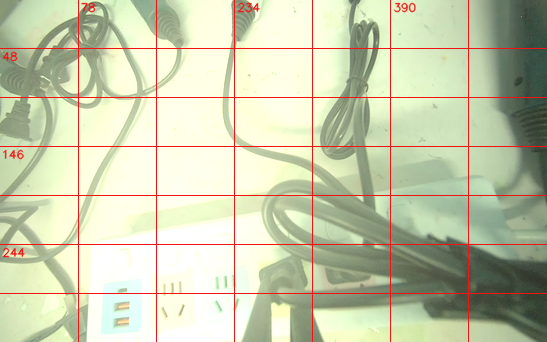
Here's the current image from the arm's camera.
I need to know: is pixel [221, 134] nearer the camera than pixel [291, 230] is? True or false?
False.
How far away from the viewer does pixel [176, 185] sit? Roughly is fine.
19 centimetres.
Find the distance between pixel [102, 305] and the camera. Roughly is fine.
15 centimetres.
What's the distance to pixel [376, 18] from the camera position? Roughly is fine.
19 centimetres.
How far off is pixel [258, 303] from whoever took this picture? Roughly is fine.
8 centimetres.
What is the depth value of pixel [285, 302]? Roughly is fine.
8 centimetres.
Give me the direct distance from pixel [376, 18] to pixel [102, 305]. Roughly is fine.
34 centimetres.
